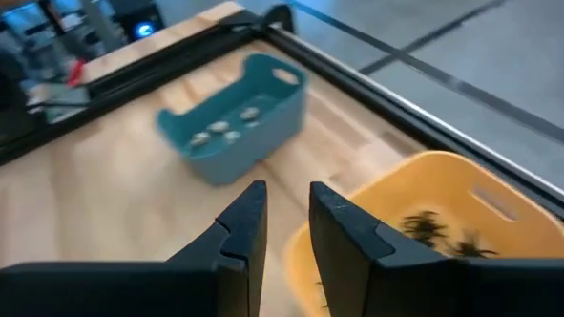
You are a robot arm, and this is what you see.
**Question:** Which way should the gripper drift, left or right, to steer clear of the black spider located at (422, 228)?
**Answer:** Left.

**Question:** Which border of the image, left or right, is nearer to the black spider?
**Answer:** Right.

